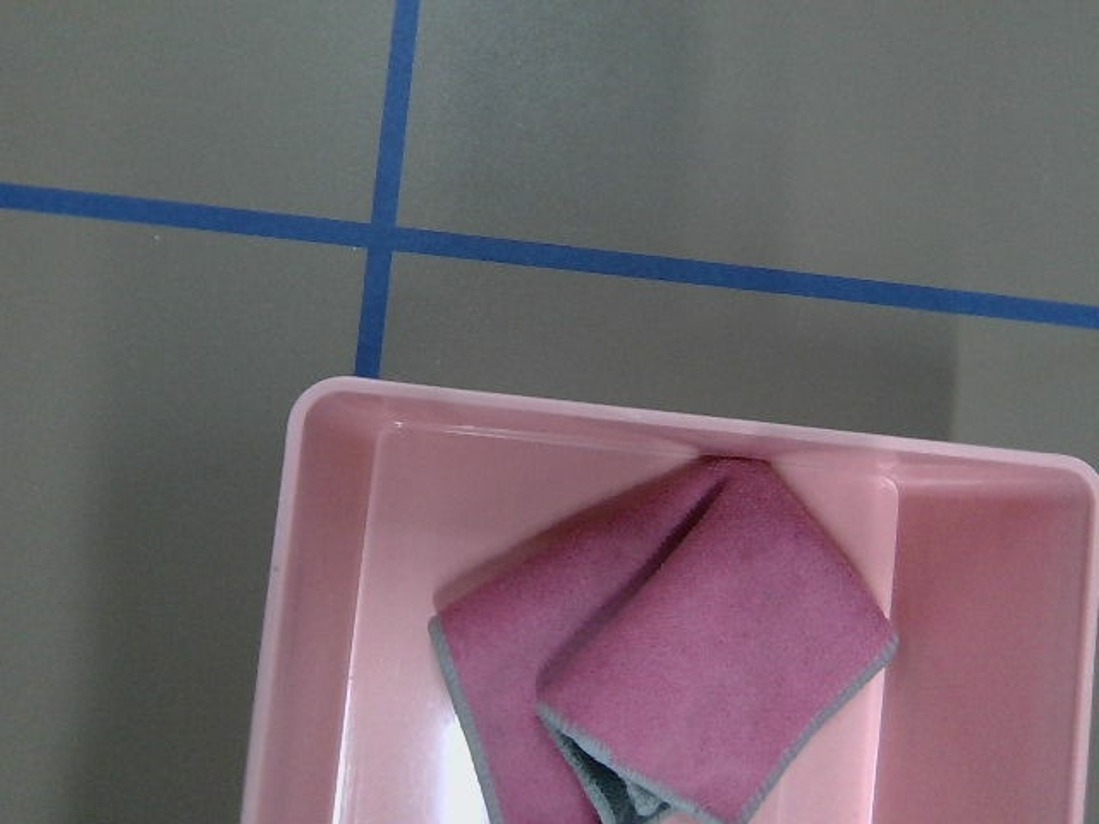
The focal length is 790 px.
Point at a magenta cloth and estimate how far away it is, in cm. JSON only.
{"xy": [692, 630], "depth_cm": 30.0}
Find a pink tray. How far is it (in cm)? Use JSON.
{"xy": [414, 484], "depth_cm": 32.1}
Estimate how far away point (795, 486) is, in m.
0.330
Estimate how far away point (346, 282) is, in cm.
32.5
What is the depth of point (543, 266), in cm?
33.2
